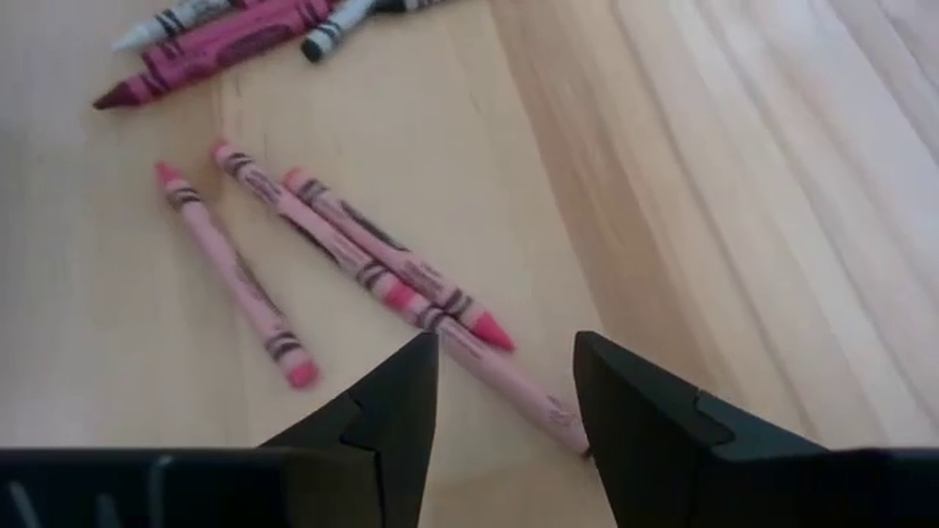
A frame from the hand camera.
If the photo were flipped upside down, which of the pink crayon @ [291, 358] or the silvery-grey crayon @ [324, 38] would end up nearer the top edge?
the pink crayon
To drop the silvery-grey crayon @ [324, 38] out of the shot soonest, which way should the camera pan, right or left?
right
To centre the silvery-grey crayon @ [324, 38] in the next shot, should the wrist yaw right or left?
left
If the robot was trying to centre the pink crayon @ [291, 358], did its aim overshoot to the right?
yes
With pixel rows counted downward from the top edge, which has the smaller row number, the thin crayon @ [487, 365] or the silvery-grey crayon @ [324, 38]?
the silvery-grey crayon
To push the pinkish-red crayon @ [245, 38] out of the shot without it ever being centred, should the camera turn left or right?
right
